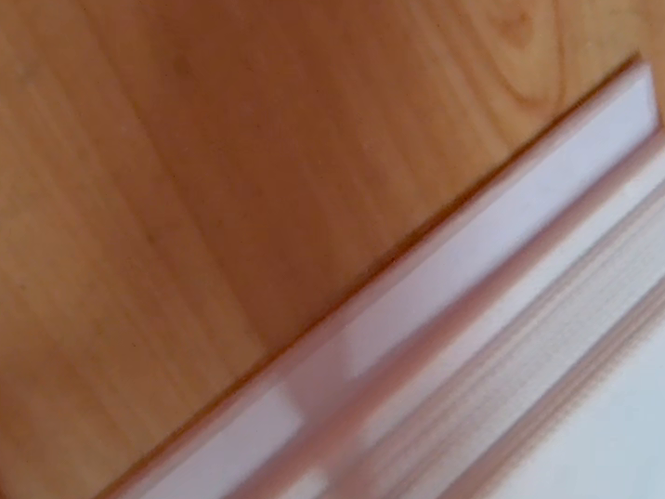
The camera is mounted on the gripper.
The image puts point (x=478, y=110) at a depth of 12.5 cm.
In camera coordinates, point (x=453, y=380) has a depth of 13.0 cm.
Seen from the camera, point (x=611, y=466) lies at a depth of 15.5 cm.
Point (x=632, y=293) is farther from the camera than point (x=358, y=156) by 4.6 cm.
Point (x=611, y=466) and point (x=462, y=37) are 9.8 cm apart.
